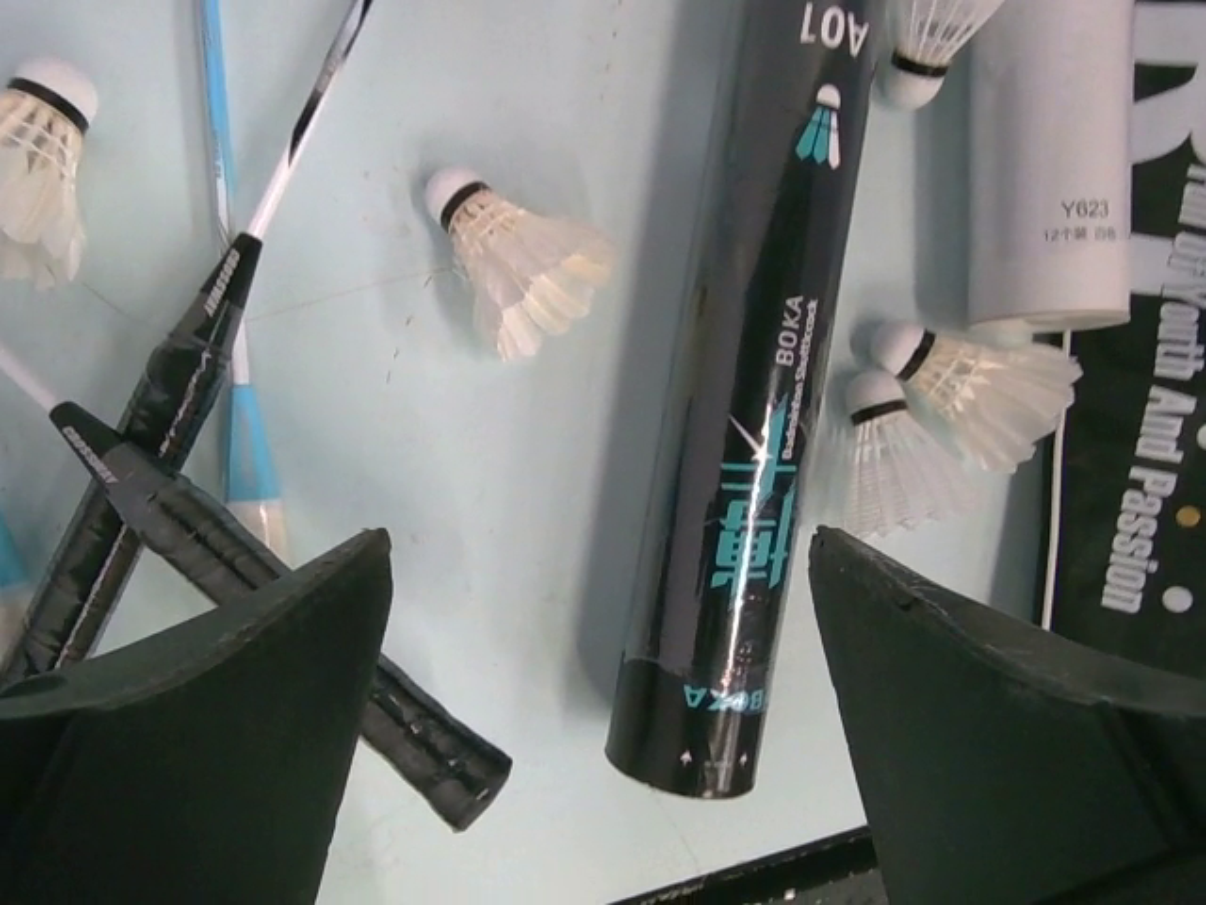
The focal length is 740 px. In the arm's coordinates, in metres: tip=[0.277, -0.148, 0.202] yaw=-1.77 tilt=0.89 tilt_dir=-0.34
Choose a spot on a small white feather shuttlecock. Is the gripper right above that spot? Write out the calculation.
Small white feather shuttlecock: pixel (48, 102)
Spot straight below the gripper: (537, 494)
Gap right in the image ~ -0.185 m
Gap up in the image ~ 0.151 m
Image right, in the arm's axes = (cos(yaw), sin(yaw)) = (cos(-1.77), sin(-1.77)) = (-0.198, -0.980)
Image up, in the arm's axes = (-sin(yaw), cos(yaw)) = (0.980, -0.198)
Move = gap right * image right + gap up * image up = -0.185 * (-0.198, -0.980) + 0.151 * (0.980, -0.198) = (0.185, 0.151) m
New position = tip + move = (0.277, -0.148) + (0.185, 0.151) = (0.462, 0.003) m
Distance to move = sqrt(0.185**2 + 0.151**2) = 0.239 m
Lined up (within 0.02 m)? 0.239 >= 0.02, so no
